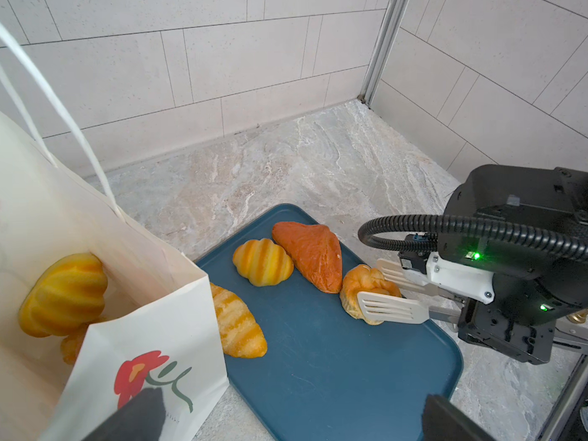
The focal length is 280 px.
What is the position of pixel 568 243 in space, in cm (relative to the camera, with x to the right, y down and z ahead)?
(15.5, 1.3, 15.8)

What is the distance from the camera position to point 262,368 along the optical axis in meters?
0.357

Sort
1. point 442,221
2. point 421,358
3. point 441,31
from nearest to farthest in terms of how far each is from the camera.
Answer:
point 442,221 < point 421,358 < point 441,31

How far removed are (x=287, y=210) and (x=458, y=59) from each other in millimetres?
520

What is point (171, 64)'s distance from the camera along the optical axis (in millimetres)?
514

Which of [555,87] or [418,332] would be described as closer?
[418,332]

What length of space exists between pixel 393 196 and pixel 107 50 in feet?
1.833

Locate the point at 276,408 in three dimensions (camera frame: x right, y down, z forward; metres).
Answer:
(-0.021, 0.217, 0.332)

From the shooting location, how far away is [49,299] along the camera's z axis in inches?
11.09

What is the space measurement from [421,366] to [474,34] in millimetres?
639

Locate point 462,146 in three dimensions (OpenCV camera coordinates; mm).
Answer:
(421, -170, 712)

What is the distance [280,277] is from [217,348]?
0.647 feet

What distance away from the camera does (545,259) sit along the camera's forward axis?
0.182 metres

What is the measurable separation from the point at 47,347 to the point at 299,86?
66.8cm

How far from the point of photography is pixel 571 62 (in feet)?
1.701

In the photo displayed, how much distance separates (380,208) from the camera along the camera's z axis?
1.901 ft

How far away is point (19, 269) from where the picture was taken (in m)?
0.266

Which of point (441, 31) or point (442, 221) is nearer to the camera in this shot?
point (442, 221)

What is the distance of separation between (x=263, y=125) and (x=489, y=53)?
51.0 cm

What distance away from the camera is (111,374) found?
0.133 meters

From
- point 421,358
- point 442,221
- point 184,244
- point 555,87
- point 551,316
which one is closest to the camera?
point 442,221

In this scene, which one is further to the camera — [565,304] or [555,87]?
[555,87]

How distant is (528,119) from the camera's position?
0.592 metres
